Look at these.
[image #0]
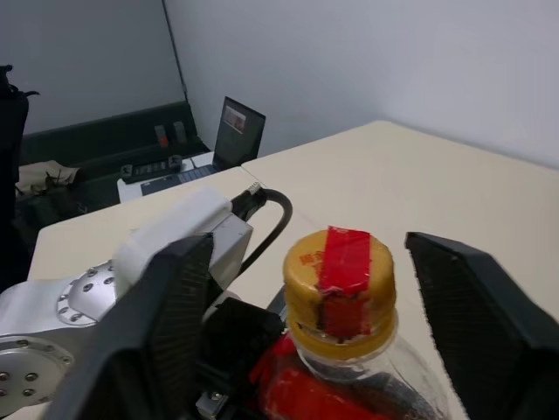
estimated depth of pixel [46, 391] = 19.8 cm
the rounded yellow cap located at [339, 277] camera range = 7.7 cm
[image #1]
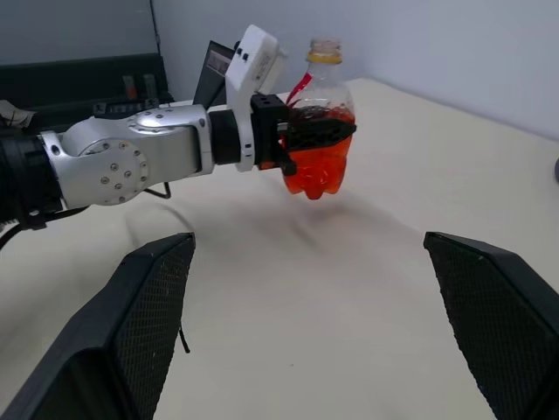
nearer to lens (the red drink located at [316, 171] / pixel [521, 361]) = pixel [521, 361]
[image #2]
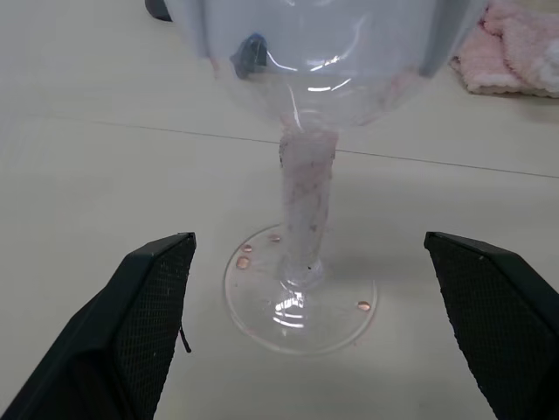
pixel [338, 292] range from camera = 16.2 cm
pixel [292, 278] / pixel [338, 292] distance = 2.2 cm
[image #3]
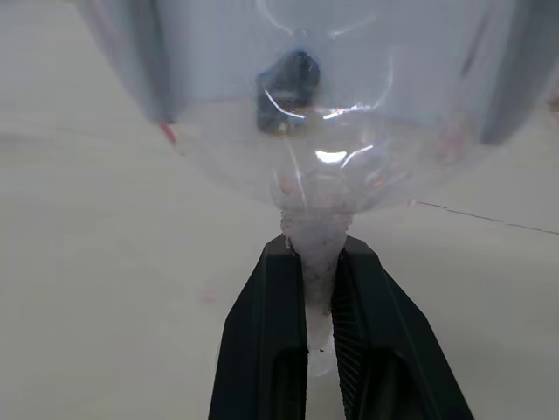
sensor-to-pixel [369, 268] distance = 7.4 cm
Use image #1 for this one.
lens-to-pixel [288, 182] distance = 37.0 cm
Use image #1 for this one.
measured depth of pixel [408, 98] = 75.0 cm
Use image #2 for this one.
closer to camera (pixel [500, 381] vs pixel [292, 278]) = pixel [500, 381]
